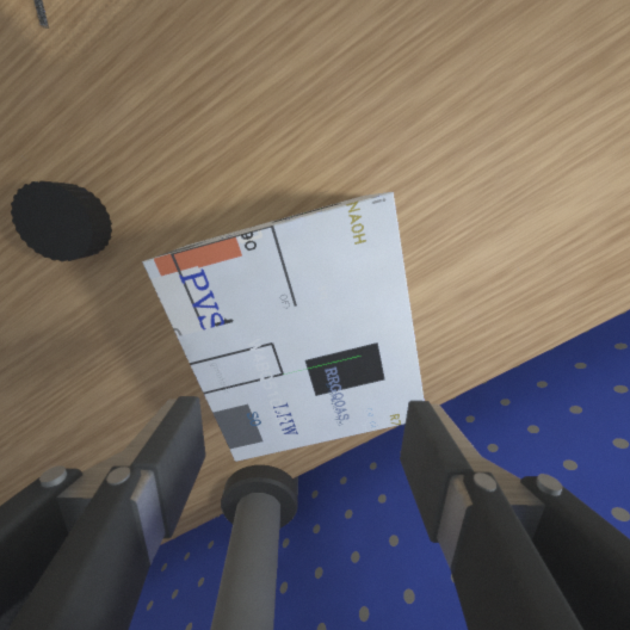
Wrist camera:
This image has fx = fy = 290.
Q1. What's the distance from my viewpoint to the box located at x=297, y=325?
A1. Maybe 19.5 centimeters.

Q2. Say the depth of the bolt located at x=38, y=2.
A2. Its depth is about 18.6 centimeters.

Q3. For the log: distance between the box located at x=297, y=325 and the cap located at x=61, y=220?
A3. Looks like 19.7 centimeters.

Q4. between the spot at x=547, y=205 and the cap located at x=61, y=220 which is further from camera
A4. I'd go with the spot at x=547, y=205.

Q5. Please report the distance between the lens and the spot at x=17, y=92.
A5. I'd estimate 20.6 centimeters.

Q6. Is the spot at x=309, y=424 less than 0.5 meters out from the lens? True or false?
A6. true

